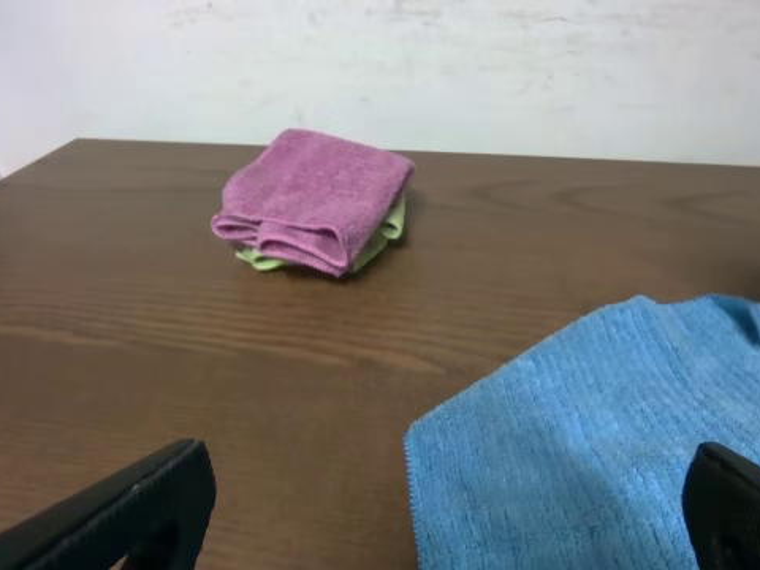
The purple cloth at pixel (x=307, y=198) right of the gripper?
No
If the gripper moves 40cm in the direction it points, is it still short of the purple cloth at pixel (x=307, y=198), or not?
No
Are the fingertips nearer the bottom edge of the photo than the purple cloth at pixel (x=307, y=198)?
Yes
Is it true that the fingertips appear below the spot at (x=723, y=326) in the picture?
Yes
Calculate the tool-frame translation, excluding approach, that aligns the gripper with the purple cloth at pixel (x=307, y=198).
Left 10.6cm, then down 4.2cm
